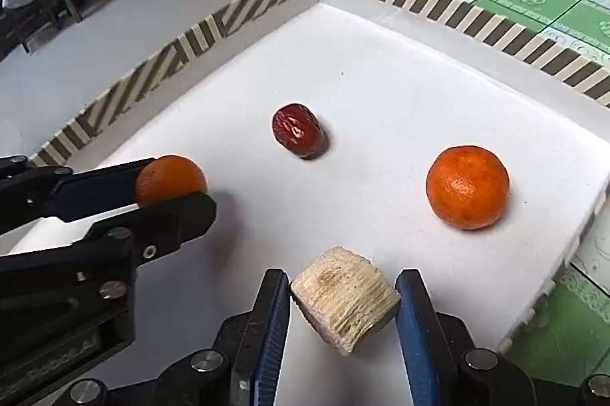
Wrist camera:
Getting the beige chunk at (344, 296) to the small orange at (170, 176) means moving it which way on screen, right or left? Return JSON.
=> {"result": "left"}
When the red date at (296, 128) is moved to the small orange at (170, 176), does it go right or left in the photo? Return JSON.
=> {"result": "left"}
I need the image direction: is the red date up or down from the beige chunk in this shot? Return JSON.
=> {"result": "up"}
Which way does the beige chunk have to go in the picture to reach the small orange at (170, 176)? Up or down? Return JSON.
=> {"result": "up"}
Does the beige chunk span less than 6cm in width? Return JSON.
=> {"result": true}
